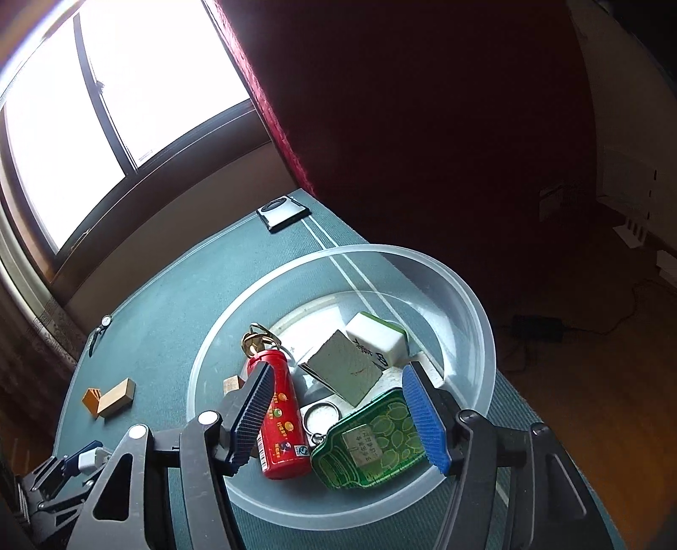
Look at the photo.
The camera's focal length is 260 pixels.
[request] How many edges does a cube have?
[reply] Twelve edges
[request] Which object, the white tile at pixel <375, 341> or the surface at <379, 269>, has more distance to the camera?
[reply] The surface at <379, 269>
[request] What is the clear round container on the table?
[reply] Bowl
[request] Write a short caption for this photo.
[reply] A robot gripper reaches toward a tub of small objects on a table near a window.
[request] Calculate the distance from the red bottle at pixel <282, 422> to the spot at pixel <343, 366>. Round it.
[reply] 5 centimeters
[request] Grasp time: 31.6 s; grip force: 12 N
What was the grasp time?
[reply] 31.6 s
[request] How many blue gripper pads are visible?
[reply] There are two blue gripper pads.
